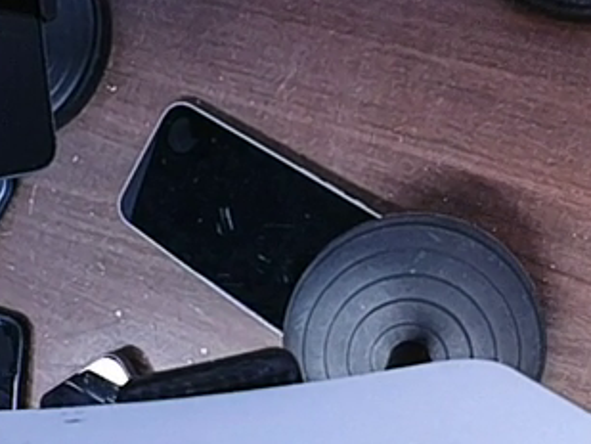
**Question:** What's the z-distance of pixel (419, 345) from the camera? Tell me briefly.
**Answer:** Pixel (419, 345) sits 255 mm from the camera.

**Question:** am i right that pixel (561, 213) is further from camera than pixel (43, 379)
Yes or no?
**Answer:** no

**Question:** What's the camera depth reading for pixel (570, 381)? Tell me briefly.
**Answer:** Pixel (570, 381) sits 270 mm from the camera.

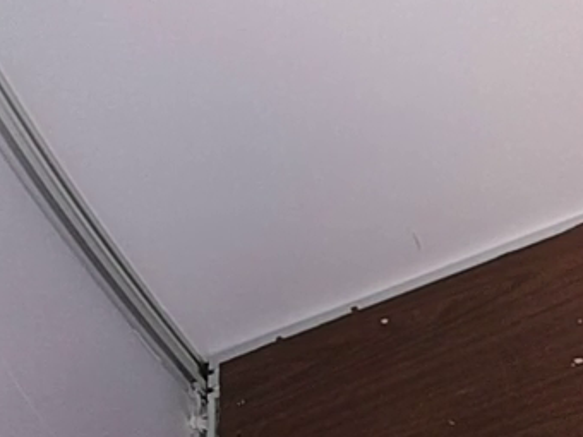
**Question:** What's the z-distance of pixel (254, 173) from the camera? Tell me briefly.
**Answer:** Pixel (254, 173) sits 589 mm from the camera.

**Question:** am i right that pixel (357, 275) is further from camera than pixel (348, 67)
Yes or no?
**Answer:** yes

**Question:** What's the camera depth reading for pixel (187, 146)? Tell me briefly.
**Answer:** Pixel (187, 146) sits 573 mm from the camera.

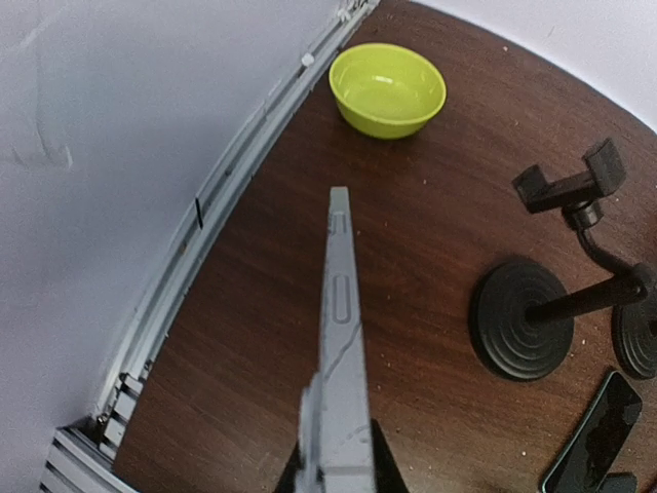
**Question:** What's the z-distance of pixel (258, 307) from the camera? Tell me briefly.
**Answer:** Pixel (258, 307) sits 277 mm from the camera.

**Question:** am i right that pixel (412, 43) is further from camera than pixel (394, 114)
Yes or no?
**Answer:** yes

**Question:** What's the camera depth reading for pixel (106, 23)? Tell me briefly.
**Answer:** Pixel (106, 23) sits 144 mm from the camera.

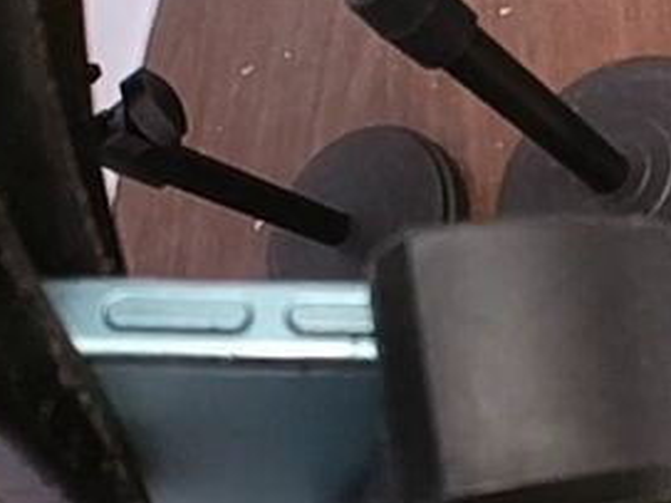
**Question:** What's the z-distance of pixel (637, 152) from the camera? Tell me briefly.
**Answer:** Pixel (637, 152) sits 283 mm from the camera.

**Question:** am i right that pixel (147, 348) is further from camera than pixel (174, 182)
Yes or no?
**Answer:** no

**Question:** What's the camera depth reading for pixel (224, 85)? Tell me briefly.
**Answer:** Pixel (224, 85) sits 524 mm from the camera.

